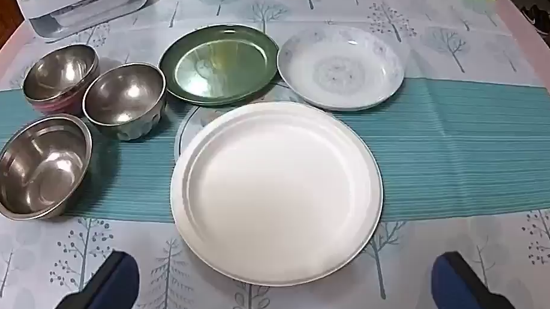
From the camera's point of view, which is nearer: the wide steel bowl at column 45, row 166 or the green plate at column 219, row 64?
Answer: wide steel bowl
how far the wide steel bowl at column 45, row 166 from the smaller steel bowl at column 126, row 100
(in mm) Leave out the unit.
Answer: 141
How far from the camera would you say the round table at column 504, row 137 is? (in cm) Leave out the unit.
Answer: 45.0
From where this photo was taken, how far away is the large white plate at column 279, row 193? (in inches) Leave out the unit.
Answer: 15.7
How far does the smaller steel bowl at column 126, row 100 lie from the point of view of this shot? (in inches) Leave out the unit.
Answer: 17.3
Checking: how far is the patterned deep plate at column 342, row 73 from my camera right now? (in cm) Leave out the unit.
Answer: 51.2
